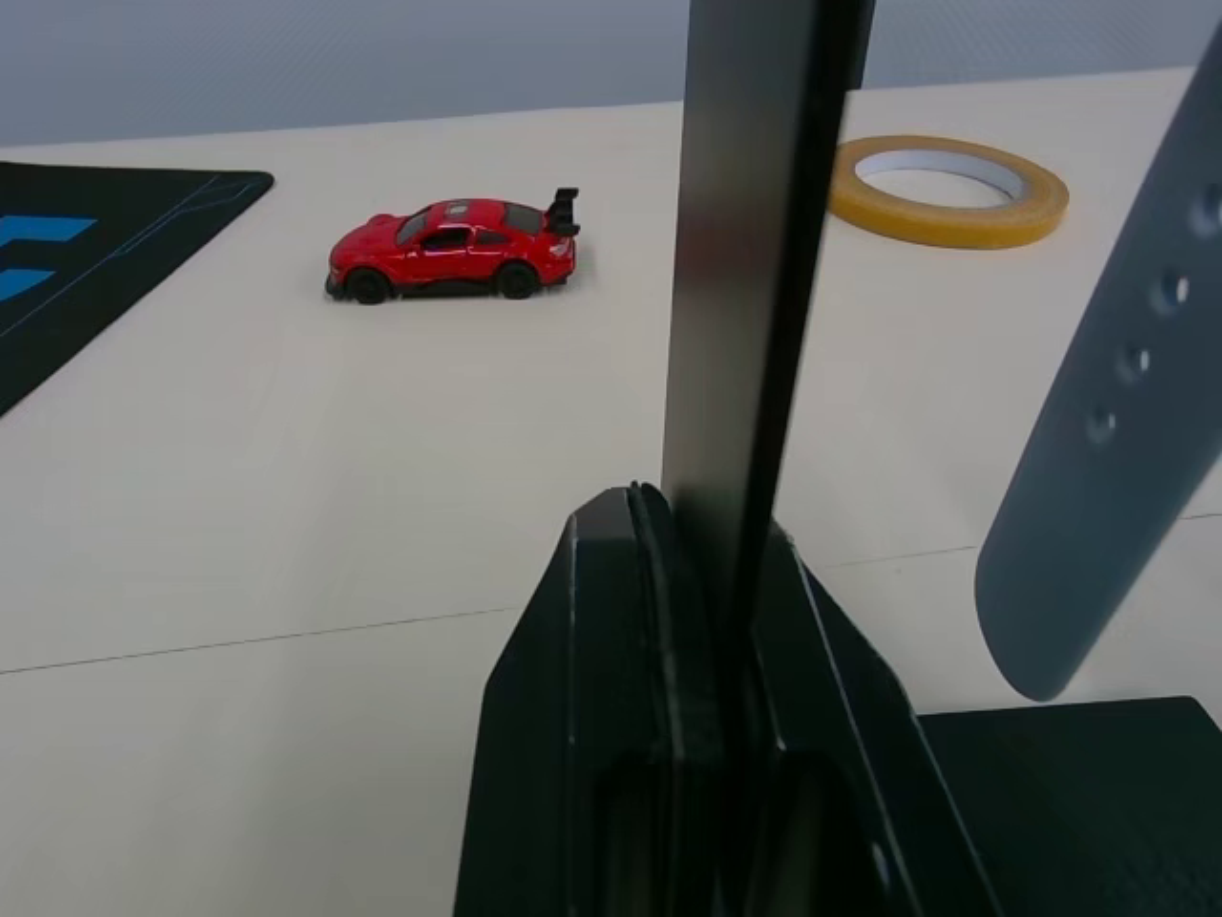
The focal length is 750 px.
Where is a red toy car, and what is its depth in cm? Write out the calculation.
Pixel: (516, 249)
Edge pixels: (330, 266), (573, 239)
Size in pixels = √((573 - 330)² + (266 - 239)²) = 244 px
True size ≈ 9.9 cm
Depth = focal length · true size / size in pixels = 750 · 9.9 / 244 = 30.4 cm
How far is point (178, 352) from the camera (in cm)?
28.0
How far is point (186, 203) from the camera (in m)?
0.388
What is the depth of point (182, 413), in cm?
25.0
